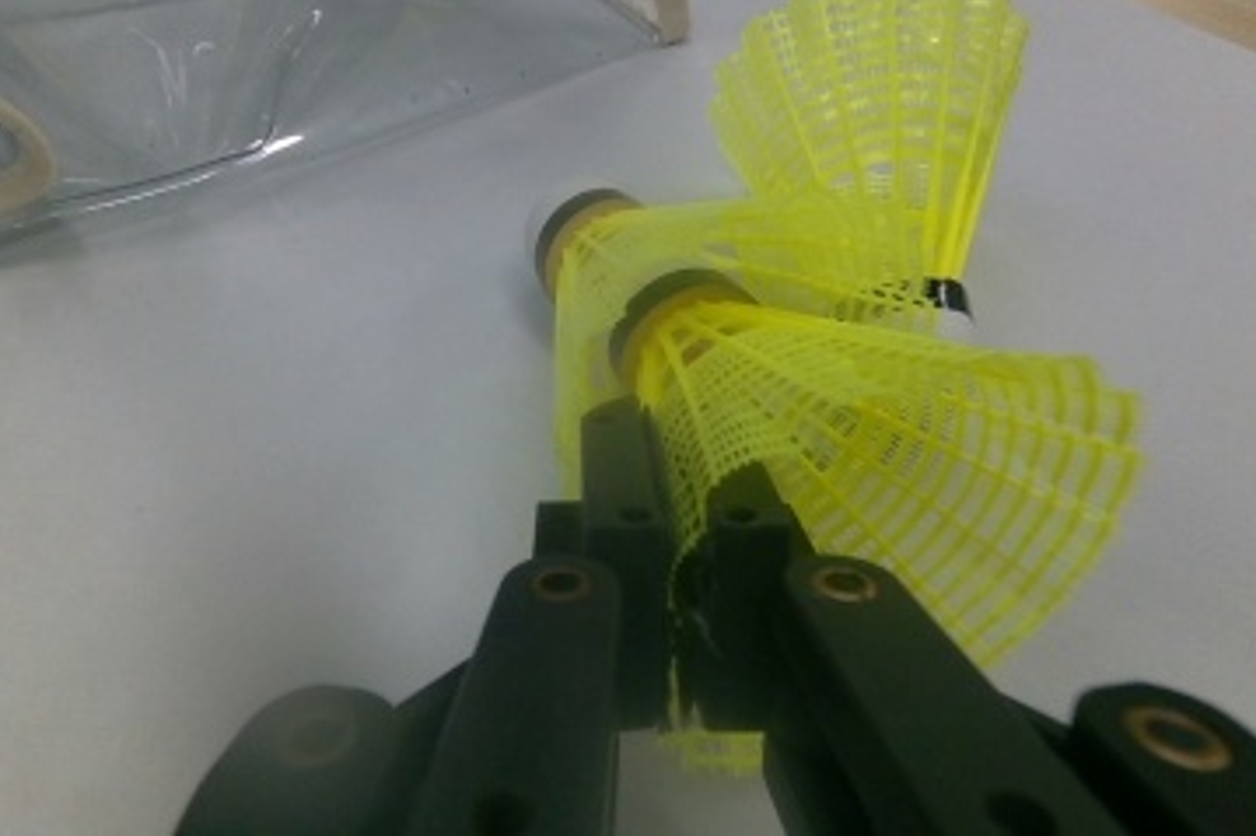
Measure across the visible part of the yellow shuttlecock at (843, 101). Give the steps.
Actual size ~ 5.8 cm
Edges: (719, 67), (995, 143)
Size in pixels = sqrt((995 - 719)**2 + (143 - 67)**2) = 286 px
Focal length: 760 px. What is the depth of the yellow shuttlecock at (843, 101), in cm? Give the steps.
Distance from the camera = focal length * actual size / size in pixels = 760 * 5.8 / 286 = 15.4 cm
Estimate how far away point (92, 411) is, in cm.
14.9
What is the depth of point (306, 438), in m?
0.146
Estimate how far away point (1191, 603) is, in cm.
12.8
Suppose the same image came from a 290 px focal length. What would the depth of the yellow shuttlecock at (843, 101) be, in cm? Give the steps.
Distance from the camera = focal length * actual size / size in pixels = 290 * 5.8 / 286 = 5.9 cm
